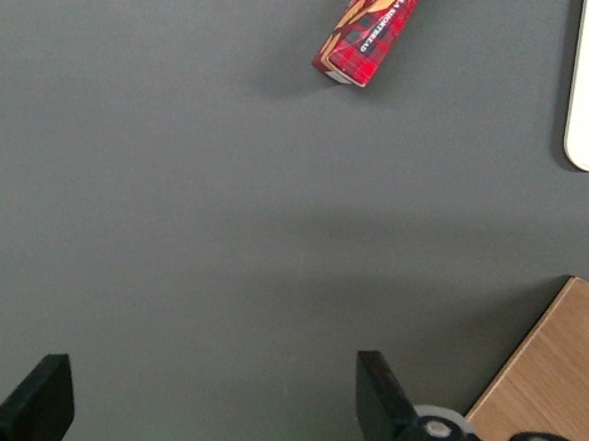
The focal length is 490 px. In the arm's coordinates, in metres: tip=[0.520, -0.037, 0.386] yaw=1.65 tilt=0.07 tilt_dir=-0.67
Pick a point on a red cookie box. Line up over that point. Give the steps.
Red cookie box: pixel (381, 14)
Spot straight below the gripper: (249, 175)
Error right in the image: about 0.112 m
Error up in the image: about 0.151 m
Image right, in the arm's axes = (cos(yaw), sin(yaw)) = (cos(1.65), sin(1.65)) = (-0.079, 0.997)
Image up, in the arm's axes = (-sin(yaw), cos(yaw)) = (-0.997, -0.079)
Move = error right * image right + error up * image up = 0.112 * (-0.079, 0.997) + 0.151 * (-0.997, -0.079) = (-0.159, 0.100) m
Target = tip + move = (0.520, -0.037) + (-0.159, 0.100) = (0.361, 0.063) m
Distance to move = sqrt((-0.159)^2 + 0.100^2) = 0.188 m
Lined up already (within 0.02 m)? 0.188 >= 0.02, so no
